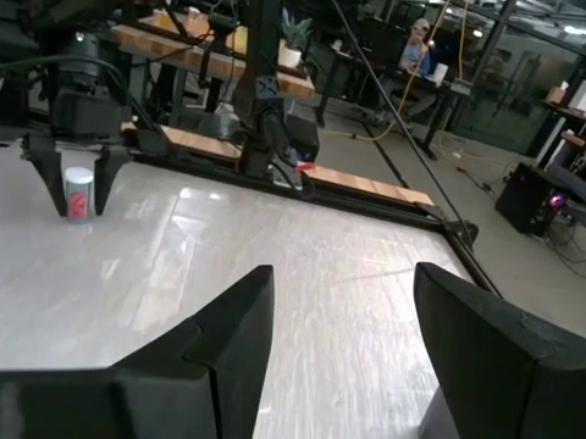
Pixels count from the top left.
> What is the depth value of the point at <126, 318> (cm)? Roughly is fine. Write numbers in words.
thirty-seven centimetres
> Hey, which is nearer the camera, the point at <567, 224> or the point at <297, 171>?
the point at <297, 171>
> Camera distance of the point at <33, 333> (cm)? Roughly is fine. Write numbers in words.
thirty-three centimetres
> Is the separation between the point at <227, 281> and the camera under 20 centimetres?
no
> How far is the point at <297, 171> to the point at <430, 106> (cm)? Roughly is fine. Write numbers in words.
four hundred twenty-five centimetres
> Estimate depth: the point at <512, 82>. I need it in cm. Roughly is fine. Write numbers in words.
four hundred thirty-four centimetres
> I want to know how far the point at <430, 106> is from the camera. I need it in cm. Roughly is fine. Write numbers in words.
four hundred forty-six centimetres
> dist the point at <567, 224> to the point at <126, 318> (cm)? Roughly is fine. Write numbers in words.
three hundred ninety-three centimetres
